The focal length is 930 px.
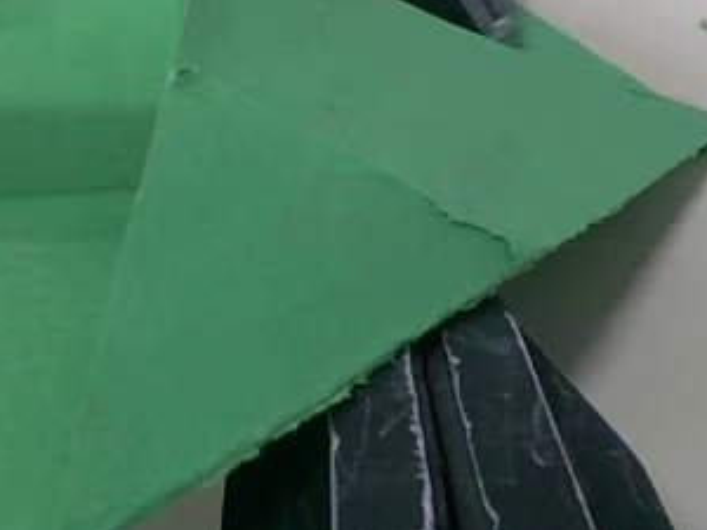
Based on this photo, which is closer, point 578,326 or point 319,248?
point 319,248

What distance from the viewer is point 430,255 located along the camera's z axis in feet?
0.258

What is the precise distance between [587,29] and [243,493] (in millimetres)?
88

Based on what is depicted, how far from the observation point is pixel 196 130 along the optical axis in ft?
0.277

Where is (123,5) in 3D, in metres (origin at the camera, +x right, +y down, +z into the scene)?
(-0.034, -0.038, 0.132)

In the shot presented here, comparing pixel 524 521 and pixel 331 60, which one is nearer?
pixel 524 521

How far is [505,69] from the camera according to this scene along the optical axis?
0.375ft

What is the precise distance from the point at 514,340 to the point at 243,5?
0.053 m

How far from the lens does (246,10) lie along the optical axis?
0.336 ft

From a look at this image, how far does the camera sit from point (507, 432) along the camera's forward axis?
6.6cm

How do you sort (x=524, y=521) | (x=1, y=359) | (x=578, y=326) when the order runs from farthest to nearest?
(x=578, y=326)
(x=1, y=359)
(x=524, y=521)

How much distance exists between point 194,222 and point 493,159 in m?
0.035

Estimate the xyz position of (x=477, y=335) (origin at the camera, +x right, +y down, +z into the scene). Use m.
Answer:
(0.010, 0.005, 0.073)

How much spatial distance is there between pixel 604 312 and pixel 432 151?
0.032m

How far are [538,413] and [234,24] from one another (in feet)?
0.183

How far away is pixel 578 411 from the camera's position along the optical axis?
6.9cm

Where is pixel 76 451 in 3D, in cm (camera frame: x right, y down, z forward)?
(-1.9, 1.3, 6.5)

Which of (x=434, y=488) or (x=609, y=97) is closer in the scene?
(x=434, y=488)

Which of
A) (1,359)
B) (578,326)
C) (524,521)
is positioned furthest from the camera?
(578,326)

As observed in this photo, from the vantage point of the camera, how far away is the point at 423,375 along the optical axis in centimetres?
7.1

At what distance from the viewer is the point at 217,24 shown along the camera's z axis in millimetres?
99

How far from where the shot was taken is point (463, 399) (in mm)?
67
